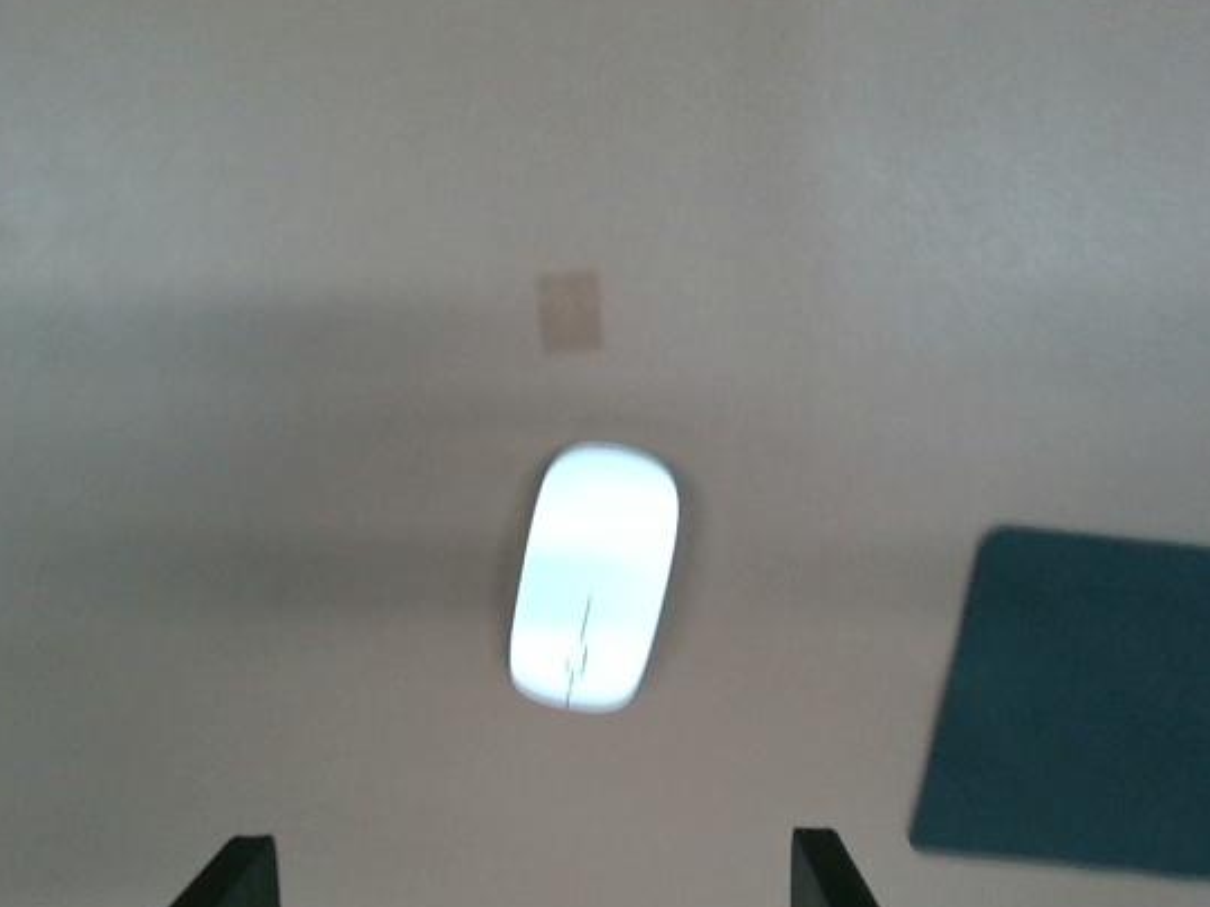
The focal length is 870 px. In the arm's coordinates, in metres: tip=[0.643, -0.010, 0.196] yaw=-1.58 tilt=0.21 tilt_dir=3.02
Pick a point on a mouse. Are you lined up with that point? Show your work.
Mouse: at (599, 554)
Where the gripper would land: (579, 530)
Gap right in the picture ≈ 0.008 m
Gap up in the picture ≈ -0.010 m
Picture right, in the arm's axes = (cos(yaw), sin(yaw)) = (cos(-1.58), sin(-1.58)) = (-0.009, -1.000)
Picture up, in the arm's axes = (-sin(yaw), cos(yaw)) = (1.000, -0.009)
Move = gap right * picture right + gap up * picture up = 0.008 * (-0.009, -1.000) + (-0.010) * (1.000, -0.009) = (-0.010, -0.008) m
Goal = tip + move = (0.643, -0.010) + (-0.010, -0.008) = (0.633, -0.018) m
Length of the move = sqrt((-0.010)^2 + (-0.008)^2) = 0.013 m
Lined up (within 0.02 m)? 0.013 < 0.02, so yes
